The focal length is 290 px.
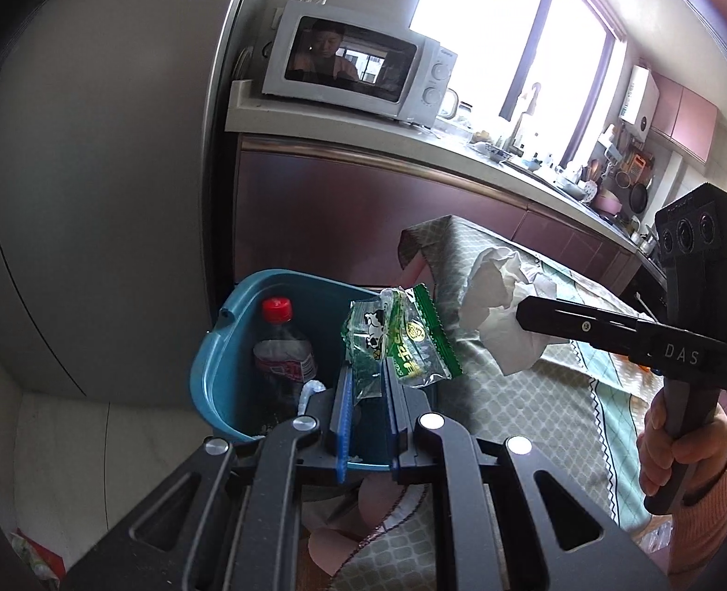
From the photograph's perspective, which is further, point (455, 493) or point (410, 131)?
point (410, 131)

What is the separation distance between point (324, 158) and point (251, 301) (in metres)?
0.306

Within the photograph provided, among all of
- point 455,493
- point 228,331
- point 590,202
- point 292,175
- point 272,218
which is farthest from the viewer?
point 590,202

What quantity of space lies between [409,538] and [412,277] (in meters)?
0.408

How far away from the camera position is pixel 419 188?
1.789 ft

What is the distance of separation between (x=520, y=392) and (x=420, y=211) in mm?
472

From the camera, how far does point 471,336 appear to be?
22.4cm

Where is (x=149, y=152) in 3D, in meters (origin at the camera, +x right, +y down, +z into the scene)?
(-0.286, -0.191, 0.267)

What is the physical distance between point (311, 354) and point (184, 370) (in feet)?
1.544

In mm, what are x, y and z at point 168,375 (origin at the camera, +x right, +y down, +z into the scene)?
(-480, 197, 568)

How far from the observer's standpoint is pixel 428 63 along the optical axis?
48.8cm

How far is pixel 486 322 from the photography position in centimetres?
13.9

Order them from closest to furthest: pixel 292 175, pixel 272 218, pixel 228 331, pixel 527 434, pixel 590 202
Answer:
pixel 527 434, pixel 228 331, pixel 292 175, pixel 272 218, pixel 590 202

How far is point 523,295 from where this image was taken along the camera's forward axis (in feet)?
0.438

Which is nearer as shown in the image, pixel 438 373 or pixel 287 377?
pixel 438 373

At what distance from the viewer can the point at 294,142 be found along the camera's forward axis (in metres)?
0.417

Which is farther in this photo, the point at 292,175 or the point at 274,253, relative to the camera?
the point at 274,253

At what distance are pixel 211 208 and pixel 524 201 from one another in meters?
0.733

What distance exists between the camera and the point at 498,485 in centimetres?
6.0

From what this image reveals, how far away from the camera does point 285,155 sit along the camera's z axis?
16.78 inches

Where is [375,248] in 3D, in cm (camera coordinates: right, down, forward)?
(2.7, -10.4, 62.2)

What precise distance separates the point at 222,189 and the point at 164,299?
0.228m

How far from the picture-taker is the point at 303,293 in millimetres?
306
